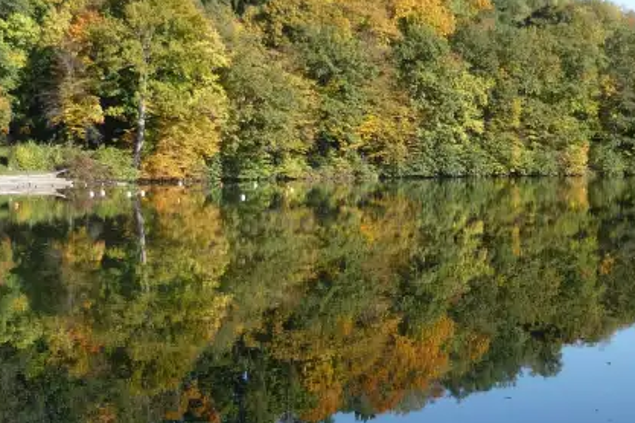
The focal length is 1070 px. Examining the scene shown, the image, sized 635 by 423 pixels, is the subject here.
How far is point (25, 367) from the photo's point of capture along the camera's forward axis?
14.4 metres

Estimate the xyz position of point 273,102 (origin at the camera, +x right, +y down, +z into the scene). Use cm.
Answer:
(-285, -712, 7033)

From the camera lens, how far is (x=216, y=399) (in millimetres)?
12799

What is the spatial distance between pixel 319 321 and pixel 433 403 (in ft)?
15.9

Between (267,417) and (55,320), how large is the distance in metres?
6.79

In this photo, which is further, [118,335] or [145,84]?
[145,84]

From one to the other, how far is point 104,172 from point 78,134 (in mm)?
5044

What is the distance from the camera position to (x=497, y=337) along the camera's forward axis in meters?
16.6

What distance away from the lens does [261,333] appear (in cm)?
1643

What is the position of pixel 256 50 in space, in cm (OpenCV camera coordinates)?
(-407, -1086, 7269)

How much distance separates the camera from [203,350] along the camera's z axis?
15.4 metres

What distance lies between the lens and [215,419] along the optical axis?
12.0m

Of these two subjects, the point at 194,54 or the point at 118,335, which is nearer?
the point at 118,335

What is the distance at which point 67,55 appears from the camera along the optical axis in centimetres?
6541

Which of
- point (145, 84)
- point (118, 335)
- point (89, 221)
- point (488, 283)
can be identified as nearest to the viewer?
point (118, 335)

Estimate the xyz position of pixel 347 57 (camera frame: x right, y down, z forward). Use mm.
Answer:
(2238, -11244, 77770)

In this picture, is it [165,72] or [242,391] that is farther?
[165,72]

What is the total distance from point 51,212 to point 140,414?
29.9 meters

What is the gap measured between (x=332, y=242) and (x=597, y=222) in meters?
12.6

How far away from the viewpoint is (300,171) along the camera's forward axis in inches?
2919

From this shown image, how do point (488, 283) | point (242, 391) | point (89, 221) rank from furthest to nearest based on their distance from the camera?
point (89, 221), point (488, 283), point (242, 391)

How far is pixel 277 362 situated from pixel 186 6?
2085 inches

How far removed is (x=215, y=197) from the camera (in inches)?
2117
